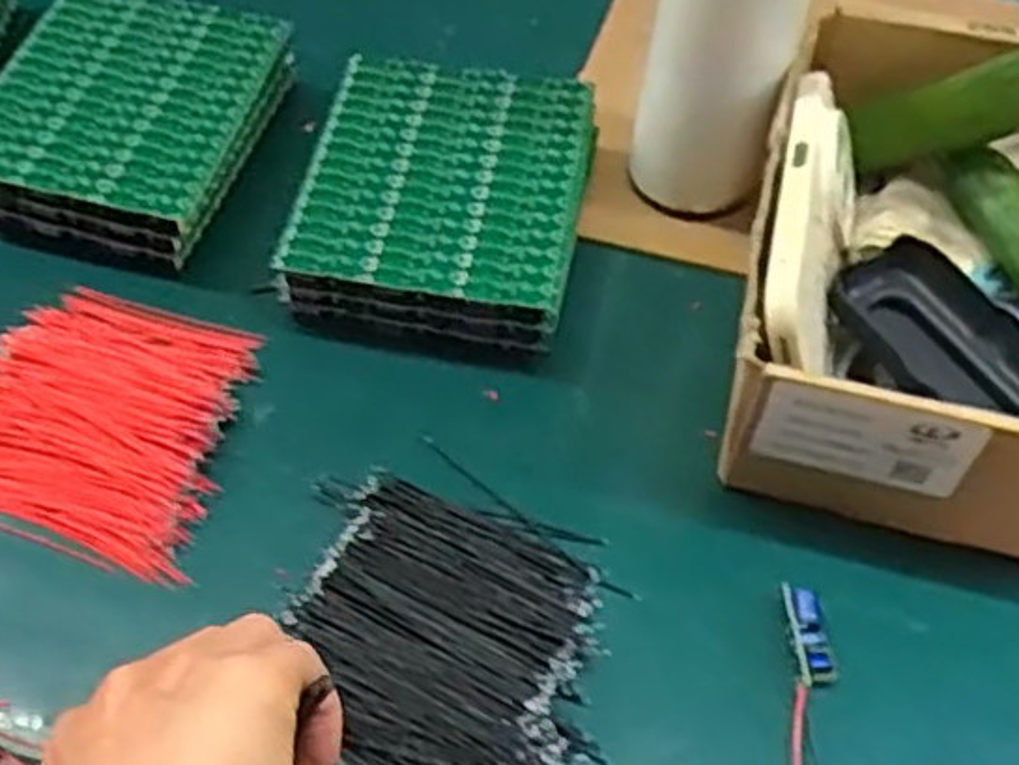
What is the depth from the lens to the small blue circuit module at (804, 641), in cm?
43.9
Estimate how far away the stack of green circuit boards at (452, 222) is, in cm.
55.2
